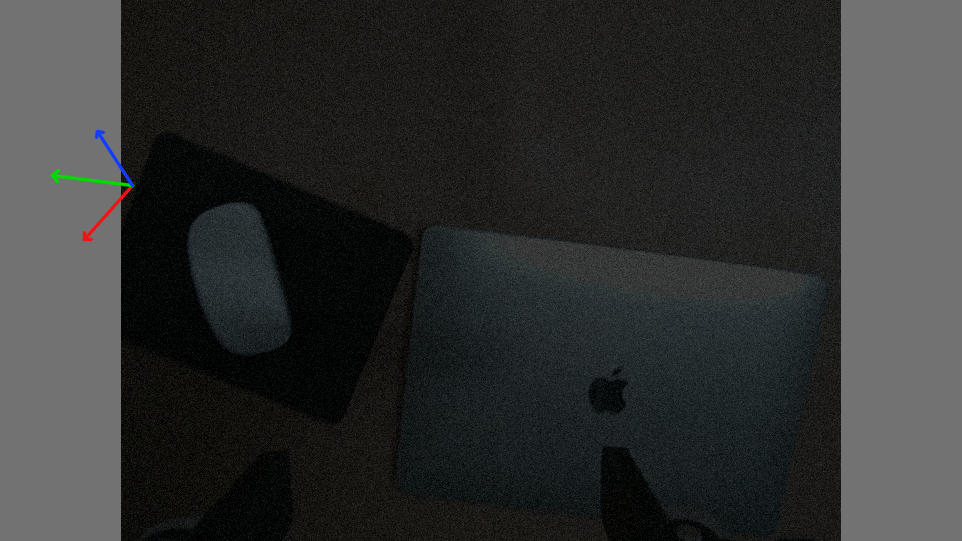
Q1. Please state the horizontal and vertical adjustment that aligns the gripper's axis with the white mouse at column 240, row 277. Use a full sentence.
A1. The planar move that aligns the end effector with the white mouse at column 240, row 277 is 162 millimeters left and 32 millimeters up.

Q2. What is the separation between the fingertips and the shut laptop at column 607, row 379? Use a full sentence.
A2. Right now, the shut laptop at column 607, row 379 is 257 millimeters from the gripper tips.

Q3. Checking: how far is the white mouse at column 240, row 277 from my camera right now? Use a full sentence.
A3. Relative to the camera, the white mouse at column 240, row 277 sits at a depth of 374 millimeters.

